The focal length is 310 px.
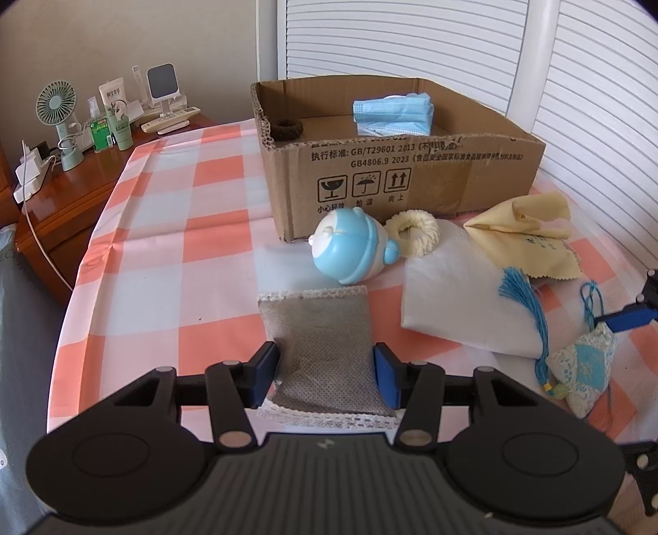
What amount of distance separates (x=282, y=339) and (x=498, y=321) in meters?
0.131

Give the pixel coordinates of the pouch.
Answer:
(584, 371)

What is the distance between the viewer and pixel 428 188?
215mm

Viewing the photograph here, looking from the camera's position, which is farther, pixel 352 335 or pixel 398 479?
pixel 352 335

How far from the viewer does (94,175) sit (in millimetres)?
425

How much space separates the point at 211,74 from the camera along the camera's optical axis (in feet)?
2.399

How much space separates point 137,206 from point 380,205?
22.5 cm

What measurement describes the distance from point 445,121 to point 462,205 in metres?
0.190

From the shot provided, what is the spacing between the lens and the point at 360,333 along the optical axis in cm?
14.0

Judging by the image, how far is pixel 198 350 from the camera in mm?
162

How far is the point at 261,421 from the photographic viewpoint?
12.9 cm

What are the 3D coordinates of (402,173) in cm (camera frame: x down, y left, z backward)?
(-7.0, -5.3, -19.9)

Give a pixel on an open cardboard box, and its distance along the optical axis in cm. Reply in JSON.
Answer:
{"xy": [411, 181], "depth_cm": 20.6}

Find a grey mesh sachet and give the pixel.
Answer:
[325, 342]

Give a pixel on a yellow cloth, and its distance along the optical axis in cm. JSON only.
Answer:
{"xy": [531, 239], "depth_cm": 21.0}

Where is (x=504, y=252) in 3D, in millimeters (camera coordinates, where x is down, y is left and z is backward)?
(-16, -133, -198)

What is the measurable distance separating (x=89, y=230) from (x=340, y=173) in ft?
1.577

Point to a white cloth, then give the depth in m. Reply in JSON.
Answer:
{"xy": [452, 296], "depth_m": 0.180}

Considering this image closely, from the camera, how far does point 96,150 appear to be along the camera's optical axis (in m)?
0.492

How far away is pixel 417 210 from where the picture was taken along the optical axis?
0.709 feet

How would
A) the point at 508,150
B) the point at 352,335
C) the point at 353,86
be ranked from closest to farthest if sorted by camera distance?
the point at 352,335 → the point at 508,150 → the point at 353,86

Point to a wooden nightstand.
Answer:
(62, 202)

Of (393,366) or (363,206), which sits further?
(363,206)
